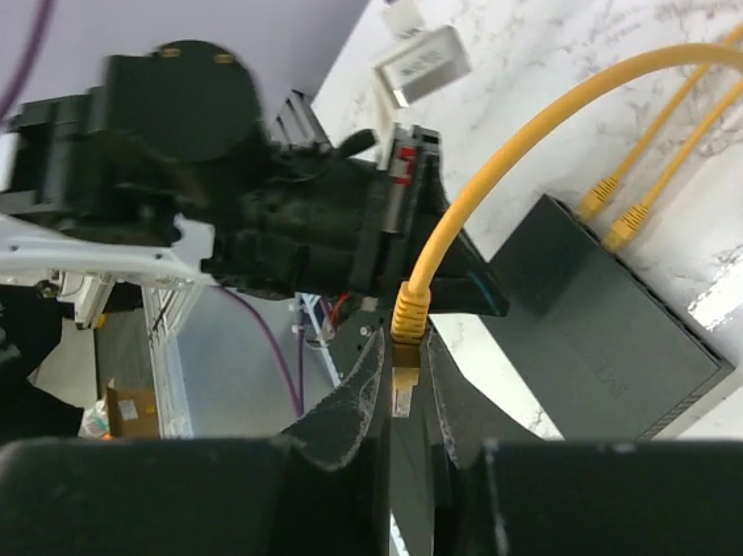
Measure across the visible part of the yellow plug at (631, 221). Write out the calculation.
True size ~ 3.5 cm
Edges: (605, 248), (646, 207)
Apparent size = sqrt((646 - 605)**2 + (248 - 207)**2) = 58 px
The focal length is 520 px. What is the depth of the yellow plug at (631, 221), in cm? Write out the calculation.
Depth = focal length * true size / apparent size = 520 * 3.5 / 58 = 31.4 cm
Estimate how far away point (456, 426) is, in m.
0.081
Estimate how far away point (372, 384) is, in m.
0.102
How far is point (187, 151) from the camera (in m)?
0.211
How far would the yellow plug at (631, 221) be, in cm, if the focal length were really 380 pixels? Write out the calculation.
Depth = focal length * true size / apparent size = 380 * 3.5 / 58 = 22.9 cm
